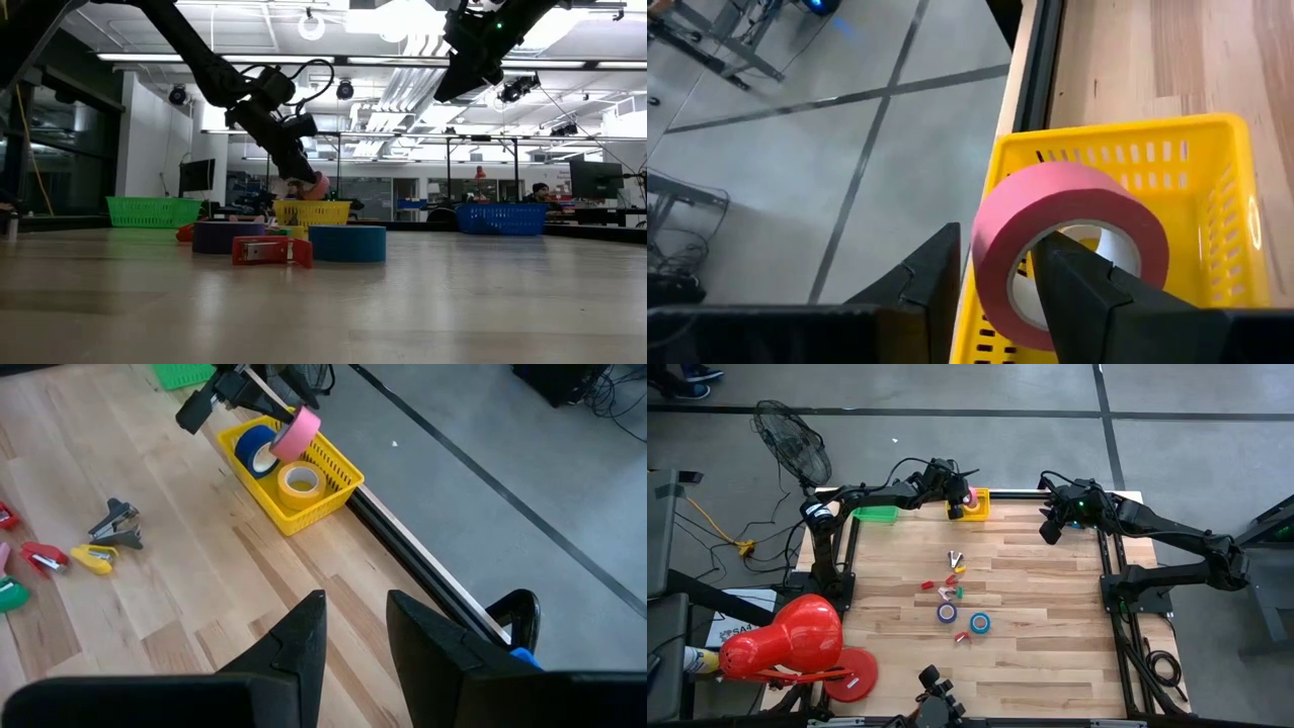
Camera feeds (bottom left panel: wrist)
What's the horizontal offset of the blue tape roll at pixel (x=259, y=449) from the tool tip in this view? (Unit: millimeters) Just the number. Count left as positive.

95

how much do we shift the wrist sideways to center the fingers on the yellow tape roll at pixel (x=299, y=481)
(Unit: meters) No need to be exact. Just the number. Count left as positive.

0.05

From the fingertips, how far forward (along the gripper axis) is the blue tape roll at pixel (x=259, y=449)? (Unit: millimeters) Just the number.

308

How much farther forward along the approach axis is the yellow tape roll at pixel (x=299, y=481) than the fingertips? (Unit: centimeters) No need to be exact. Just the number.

33

